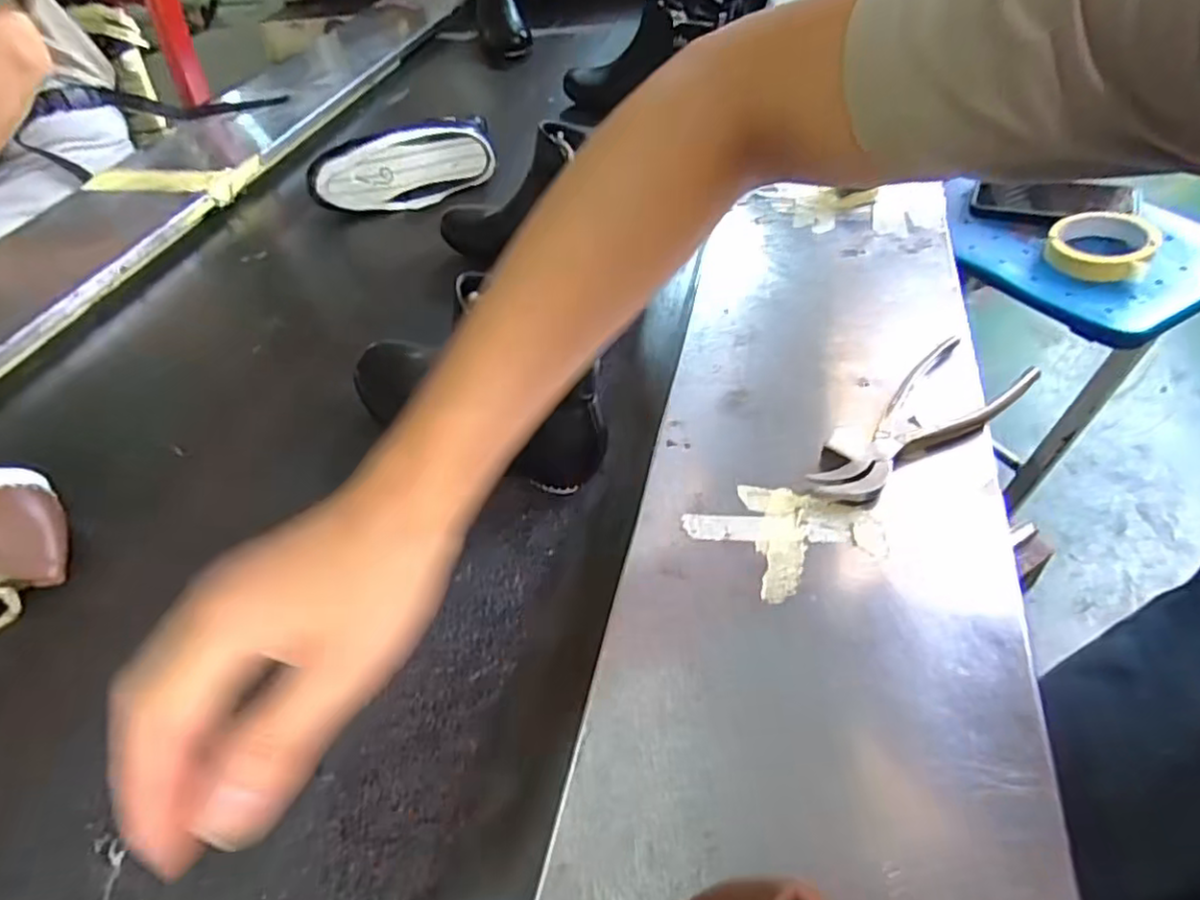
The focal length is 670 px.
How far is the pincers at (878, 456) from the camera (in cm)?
46.1
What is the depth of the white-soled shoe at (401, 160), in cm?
88.1
